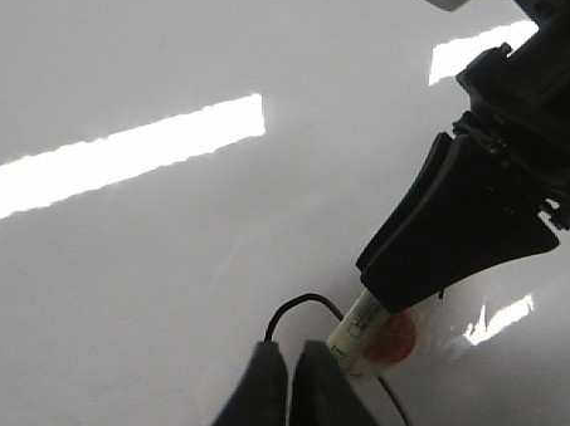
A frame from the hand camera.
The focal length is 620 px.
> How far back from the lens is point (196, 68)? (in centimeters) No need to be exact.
The depth of point (196, 68) is 36 centimeters.
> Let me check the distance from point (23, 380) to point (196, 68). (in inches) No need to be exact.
Measured point to point, point (23, 380) and point (196, 68) are 7 inches apart.
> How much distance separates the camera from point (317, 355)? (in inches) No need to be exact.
Measured from the camera, point (317, 355) is 4 inches away.
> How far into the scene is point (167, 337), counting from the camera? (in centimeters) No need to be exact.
The estimated depth of point (167, 337) from the camera is 28 centimeters.
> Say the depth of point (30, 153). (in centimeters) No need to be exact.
In this image, the depth of point (30, 153) is roughly 30 centimeters.
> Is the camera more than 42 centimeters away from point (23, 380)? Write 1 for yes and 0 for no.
0
